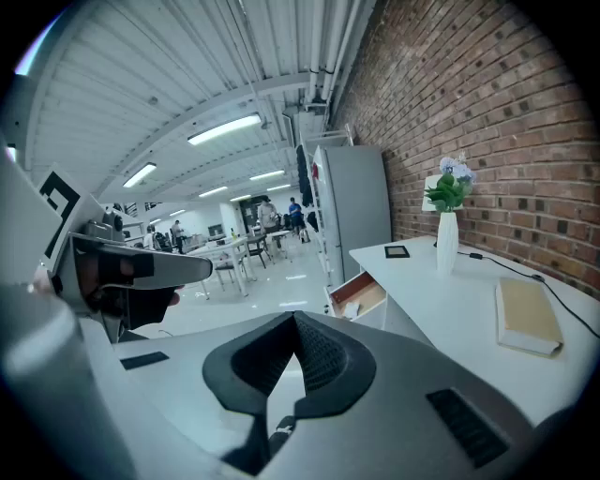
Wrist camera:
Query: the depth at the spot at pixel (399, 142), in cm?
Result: ~81.9cm.
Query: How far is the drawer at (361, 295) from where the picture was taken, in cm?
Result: ~78.0cm.
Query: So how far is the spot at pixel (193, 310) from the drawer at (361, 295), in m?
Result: ~2.240m.
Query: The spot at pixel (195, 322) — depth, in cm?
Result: ~144.5cm.
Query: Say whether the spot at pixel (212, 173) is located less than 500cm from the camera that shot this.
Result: Yes.
